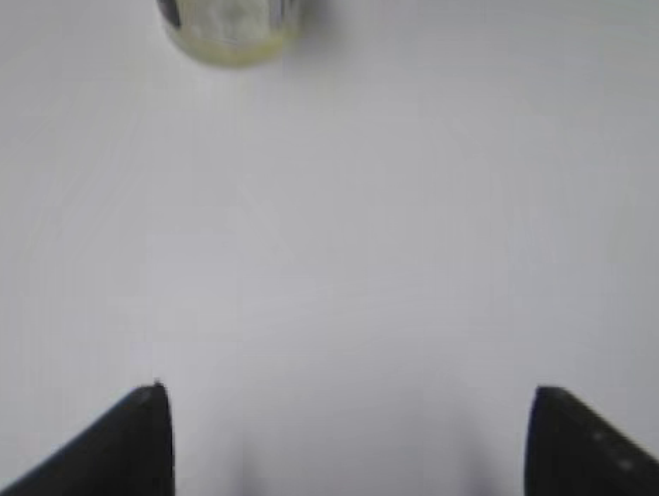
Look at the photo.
Say which is more distant from the camera: the surface at [656, 143] or the surface at [496, 428].
the surface at [656, 143]
Which is nearer to the camera, would you say: the surface at [127, 440] or the surface at [479, 403]?
the surface at [127, 440]
Guess how far the surface at [603, 134] is from the lens. In millimetres, please.
210 mm
Next, the distance between the surface at [127, 440] and the surface at [496, 428]. In millimetres, please.
110 mm
Estimate the distance from the camera to the surface at [147, 171]. In millimetres, please.
199 mm
What distance is the surface at [218, 129] from the camera at (millimetres)?
206 mm
